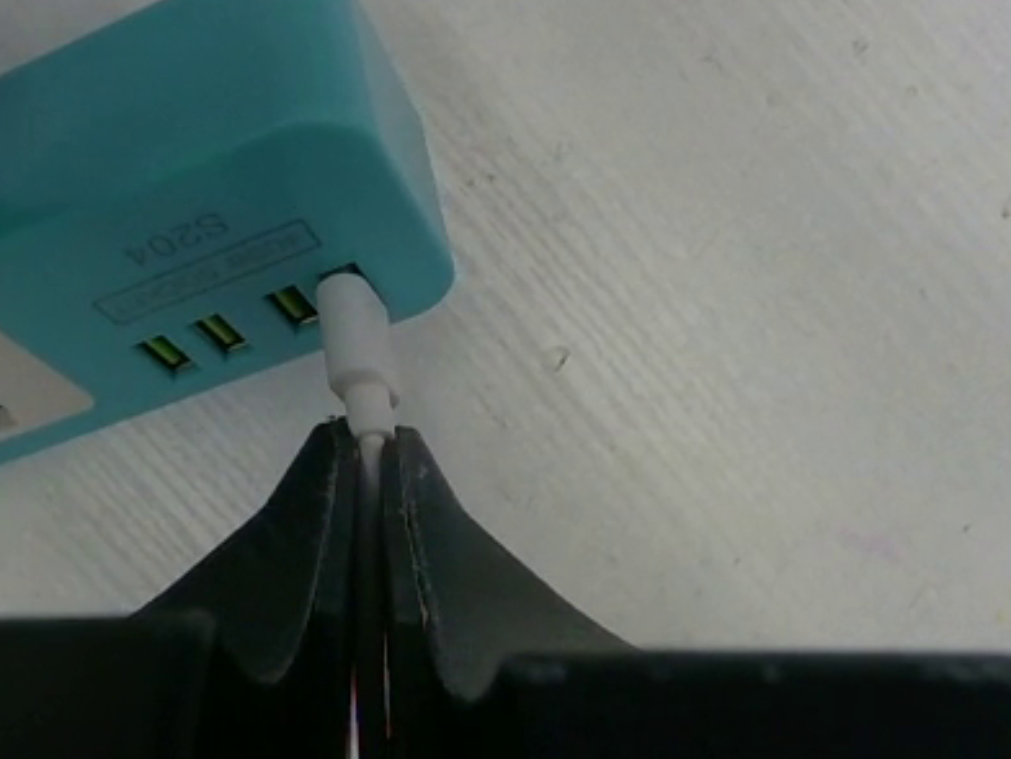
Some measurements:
Tap the socket at pixel (150,187) on its right side, camera view. Does the socket at pixel (150,187) end up farther or closer, relative to the plug at pixel (359,344)?
farther
Suppose a toss meant for the plug at pixel (359,344) hit the socket at pixel (150,187) instead. Did it go wide to the left or right of the target, as seen by the camera?
left
